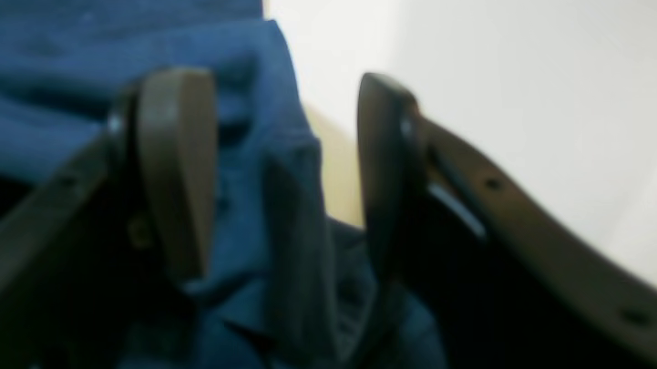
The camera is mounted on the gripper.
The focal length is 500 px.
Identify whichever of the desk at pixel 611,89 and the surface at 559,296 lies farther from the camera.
The desk at pixel 611,89
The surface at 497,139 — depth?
~0.197 meters
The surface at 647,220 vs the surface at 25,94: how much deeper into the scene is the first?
~0.048 meters
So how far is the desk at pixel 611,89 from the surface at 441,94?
~0.071 meters
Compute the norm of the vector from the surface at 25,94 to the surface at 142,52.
~0.040 meters
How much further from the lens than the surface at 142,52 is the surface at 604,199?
~0.038 meters
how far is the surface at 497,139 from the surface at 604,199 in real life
~0.046 meters
